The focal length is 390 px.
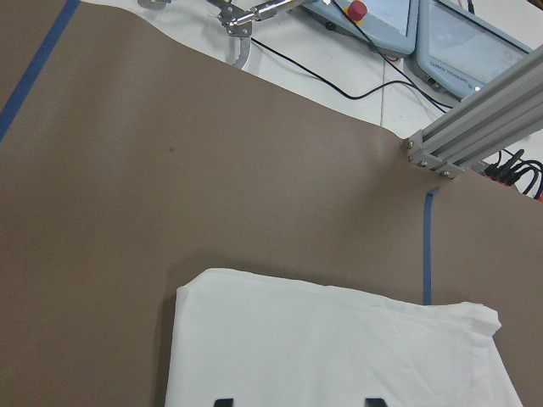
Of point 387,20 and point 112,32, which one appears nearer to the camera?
point 112,32

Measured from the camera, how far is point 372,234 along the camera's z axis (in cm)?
39.1

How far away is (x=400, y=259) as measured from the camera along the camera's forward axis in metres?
0.39

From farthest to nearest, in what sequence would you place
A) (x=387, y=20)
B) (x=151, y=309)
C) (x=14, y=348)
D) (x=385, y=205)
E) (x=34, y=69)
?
(x=387, y=20), (x=385, y=205), (x=34, y=69), (x=151, y=309), (x=14, y=348)

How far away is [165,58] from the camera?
0.37 m

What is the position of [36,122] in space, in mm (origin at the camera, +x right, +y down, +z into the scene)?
(-180, -64, 301)

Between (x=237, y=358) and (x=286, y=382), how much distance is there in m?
0.04

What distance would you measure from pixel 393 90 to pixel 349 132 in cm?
26.5

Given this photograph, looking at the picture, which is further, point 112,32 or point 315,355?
point 112,32

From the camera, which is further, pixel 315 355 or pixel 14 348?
pixel 315 355

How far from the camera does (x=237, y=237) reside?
333 millimetres

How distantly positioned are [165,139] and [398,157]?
25.5 cm

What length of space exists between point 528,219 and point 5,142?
56.6 cm

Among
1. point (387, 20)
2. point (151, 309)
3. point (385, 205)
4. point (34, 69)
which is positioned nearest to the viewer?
point (151, 309)

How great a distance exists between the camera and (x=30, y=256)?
0.27m

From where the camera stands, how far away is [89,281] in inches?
10.89

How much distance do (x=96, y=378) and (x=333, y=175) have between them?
267 millimetres

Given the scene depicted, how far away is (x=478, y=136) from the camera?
384 mm

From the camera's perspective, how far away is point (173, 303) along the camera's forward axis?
11.57 inches

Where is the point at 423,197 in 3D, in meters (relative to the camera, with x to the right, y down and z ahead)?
(0.168, -0.010, 0.437)

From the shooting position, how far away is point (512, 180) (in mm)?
621

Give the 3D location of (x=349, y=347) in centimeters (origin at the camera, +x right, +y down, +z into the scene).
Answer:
(6.6, 12.1, 33.8)

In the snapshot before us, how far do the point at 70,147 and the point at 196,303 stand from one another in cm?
15.4
